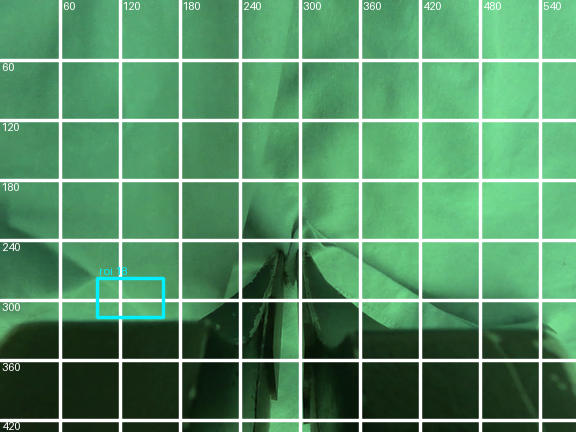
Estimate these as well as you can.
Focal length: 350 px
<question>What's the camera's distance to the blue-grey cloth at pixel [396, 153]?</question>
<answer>150 mm</answer>
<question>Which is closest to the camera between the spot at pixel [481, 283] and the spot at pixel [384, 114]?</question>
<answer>the spot at pixel [384, 114]</answer>
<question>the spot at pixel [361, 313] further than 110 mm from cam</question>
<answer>no</answer>
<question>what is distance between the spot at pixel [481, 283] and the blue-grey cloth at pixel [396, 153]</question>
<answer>89 mm</answer>
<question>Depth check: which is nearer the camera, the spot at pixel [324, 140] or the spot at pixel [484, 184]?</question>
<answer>the spot at pixel [324, 140]</answer>
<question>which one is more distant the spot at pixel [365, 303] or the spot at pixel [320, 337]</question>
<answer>the spot at pixel [365, 303]</answer>
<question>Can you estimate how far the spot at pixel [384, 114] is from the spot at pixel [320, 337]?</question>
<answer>107 mm</answer>
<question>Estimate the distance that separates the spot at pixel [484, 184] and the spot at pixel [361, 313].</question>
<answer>115 mm</answer>
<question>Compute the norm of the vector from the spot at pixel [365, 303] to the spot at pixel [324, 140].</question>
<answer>80 mm</answer>
